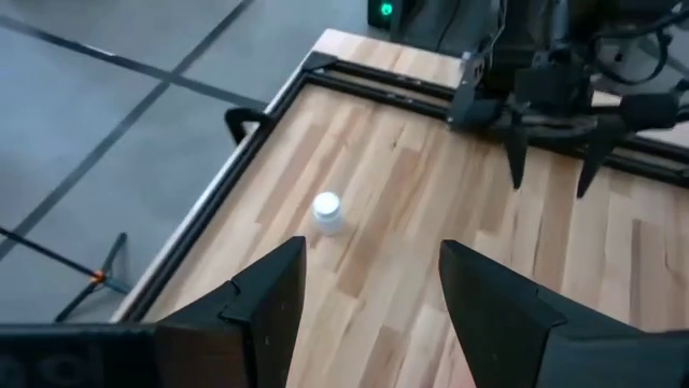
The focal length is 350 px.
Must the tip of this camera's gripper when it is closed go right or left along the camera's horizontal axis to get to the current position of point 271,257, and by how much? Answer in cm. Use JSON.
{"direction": "left", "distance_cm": 2.9}

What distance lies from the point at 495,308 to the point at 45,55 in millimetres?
3013

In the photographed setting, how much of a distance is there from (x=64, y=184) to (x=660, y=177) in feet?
7.157

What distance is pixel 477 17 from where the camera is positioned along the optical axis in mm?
2087

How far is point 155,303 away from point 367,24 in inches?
85.14

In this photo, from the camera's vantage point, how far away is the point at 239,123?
0.661 m

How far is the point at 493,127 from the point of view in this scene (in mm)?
405

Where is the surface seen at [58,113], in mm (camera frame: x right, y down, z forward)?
(-1598, -465, 1912)

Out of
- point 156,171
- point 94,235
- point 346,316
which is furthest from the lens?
point 156,171

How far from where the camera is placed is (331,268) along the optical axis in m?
0.530

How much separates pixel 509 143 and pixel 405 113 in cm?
31.9

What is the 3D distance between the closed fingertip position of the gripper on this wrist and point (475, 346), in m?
0.037

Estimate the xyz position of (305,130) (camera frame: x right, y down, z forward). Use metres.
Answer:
(-0.081, -0.129, 0.677)

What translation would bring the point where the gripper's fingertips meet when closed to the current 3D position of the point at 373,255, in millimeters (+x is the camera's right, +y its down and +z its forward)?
(30, 71, 429)

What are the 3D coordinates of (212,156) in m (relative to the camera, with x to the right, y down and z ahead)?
(-0.666, -0.203, 1.727)

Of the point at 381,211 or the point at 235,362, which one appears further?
the point at 381,211

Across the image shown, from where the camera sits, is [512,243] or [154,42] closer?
[512,243]

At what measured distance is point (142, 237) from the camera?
59.21 inches

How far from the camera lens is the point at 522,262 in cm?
52.5

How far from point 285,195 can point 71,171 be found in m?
1.670

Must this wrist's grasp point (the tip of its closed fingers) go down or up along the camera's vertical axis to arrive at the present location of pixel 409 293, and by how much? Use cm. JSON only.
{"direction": "down", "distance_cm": 12.0}

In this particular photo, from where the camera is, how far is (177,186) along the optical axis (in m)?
1.638

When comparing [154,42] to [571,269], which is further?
[154,42]

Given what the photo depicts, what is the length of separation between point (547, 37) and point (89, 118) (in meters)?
2.241

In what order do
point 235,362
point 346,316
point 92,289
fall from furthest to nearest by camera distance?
point 92,289 > point 346,316 > point 235,362

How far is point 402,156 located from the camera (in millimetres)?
635

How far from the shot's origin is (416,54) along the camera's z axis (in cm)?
77.4
